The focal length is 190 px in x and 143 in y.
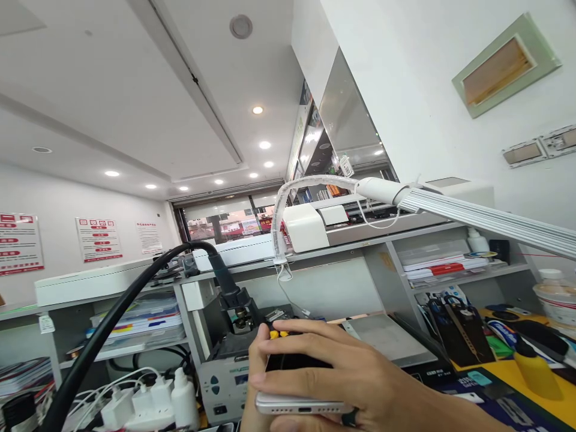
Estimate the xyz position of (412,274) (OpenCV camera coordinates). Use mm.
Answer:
(302, 188, 474)

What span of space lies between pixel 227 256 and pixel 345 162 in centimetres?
97.0

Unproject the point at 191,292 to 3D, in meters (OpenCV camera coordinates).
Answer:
(-0.237, 0.247, 0.463)

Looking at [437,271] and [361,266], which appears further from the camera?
[361,266]

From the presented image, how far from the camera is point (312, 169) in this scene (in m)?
1.985

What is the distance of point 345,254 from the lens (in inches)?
25.93

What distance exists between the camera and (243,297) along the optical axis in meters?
0.443

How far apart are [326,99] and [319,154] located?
0.628m

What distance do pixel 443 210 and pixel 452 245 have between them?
0.429m

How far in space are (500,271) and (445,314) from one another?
0.235 metres

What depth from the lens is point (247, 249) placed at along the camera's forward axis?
0.474 metres

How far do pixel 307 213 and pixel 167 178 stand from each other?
372.1cm

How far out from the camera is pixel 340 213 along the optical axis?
49.9cm

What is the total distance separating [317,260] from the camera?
0.656 m

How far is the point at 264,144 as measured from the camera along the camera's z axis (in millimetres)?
2709

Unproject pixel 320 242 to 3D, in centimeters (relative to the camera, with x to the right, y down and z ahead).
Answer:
(7.8, 8.7, 46.7)

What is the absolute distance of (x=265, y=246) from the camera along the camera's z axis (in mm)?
482

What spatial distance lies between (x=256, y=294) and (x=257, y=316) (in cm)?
20.7

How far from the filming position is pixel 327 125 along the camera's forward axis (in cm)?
117.4
